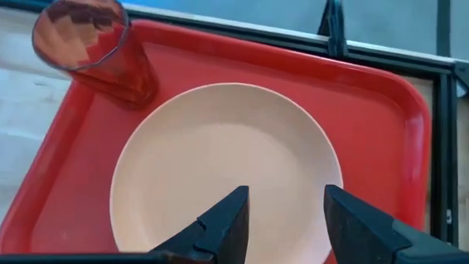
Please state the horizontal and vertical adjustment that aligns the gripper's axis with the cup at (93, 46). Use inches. 7.9 inches left, then 2.3 inches up
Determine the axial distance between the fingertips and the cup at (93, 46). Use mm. around 222 millimetres
